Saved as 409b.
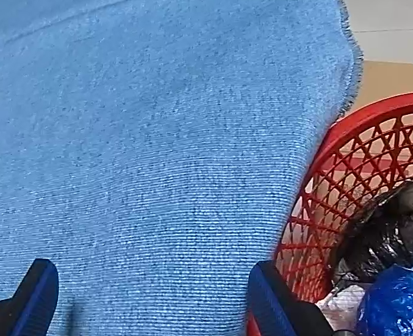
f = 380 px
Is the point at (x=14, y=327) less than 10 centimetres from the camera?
Yes.

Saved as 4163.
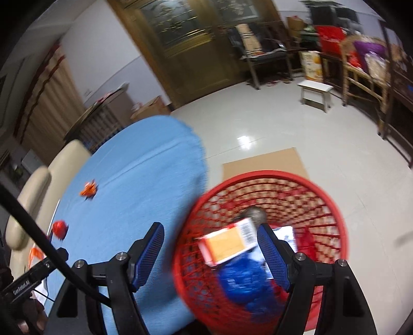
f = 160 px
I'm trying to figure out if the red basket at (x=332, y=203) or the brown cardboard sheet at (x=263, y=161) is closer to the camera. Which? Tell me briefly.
The red basket is nearer the lens.

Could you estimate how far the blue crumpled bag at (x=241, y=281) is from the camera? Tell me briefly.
Around 17.0 centimetres.

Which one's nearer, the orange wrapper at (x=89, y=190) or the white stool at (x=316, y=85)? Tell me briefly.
The orange wrapper.

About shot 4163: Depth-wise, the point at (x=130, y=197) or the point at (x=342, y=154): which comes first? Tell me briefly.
Looks like the point at (x=130, y=197).

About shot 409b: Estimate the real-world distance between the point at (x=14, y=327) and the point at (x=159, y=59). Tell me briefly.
I'd say 17.5 centimetres.

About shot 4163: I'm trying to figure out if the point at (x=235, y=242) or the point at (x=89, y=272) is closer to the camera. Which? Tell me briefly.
The closer one is the point at (x=89, y=272).

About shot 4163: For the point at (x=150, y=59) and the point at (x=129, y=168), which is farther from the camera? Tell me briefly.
That would be the point at (x=150, y=59).

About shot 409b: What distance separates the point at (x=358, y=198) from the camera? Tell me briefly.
Maybe 25.7 centimetres.

